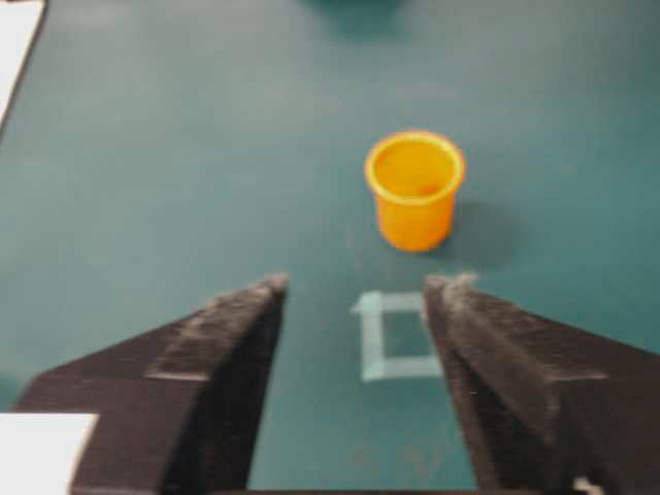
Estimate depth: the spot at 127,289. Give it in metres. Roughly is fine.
0.44 m
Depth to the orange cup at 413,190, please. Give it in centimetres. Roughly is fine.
45 cm
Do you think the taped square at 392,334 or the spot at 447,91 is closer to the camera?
the taped square at 392,334
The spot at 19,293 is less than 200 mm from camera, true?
no
